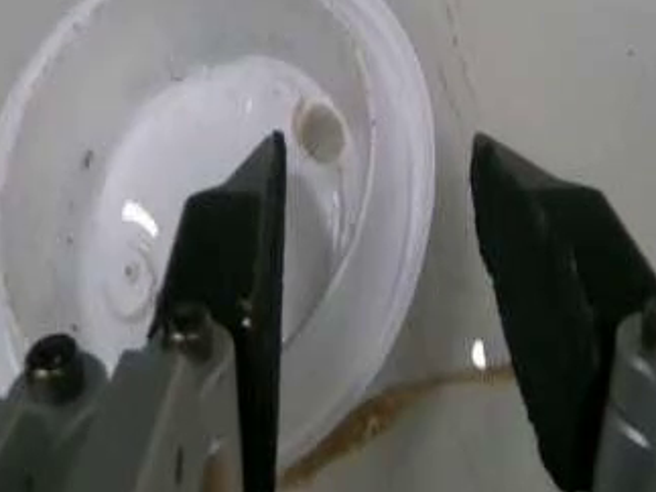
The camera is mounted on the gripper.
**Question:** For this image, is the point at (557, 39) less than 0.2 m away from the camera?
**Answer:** Yes.

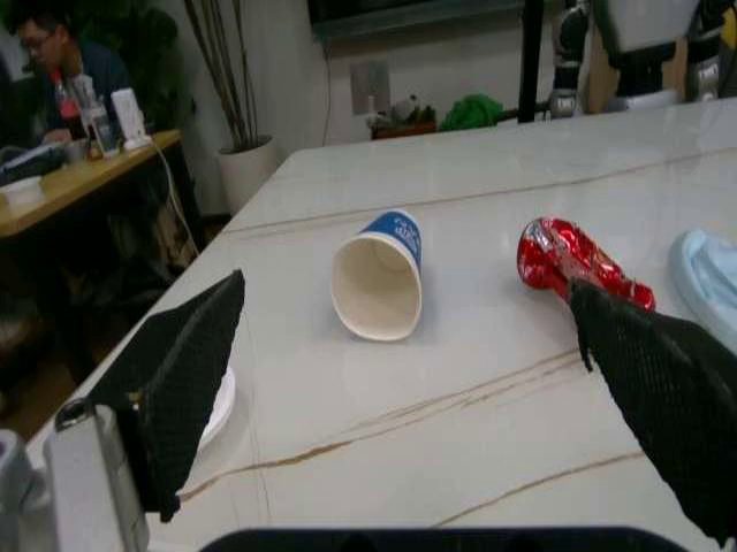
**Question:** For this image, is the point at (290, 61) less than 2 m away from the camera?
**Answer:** No.

